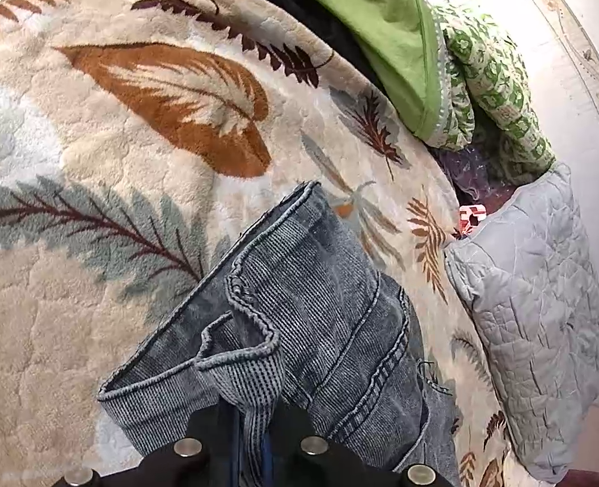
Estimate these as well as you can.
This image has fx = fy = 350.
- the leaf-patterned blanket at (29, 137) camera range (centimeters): 12.8
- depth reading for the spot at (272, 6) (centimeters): 31.8
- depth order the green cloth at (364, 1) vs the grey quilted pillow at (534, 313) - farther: grey quilted pillow
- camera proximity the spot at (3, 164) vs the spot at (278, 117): spot at (3, 164)
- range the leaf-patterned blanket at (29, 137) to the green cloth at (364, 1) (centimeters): 44.5
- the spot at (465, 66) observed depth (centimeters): 46.6
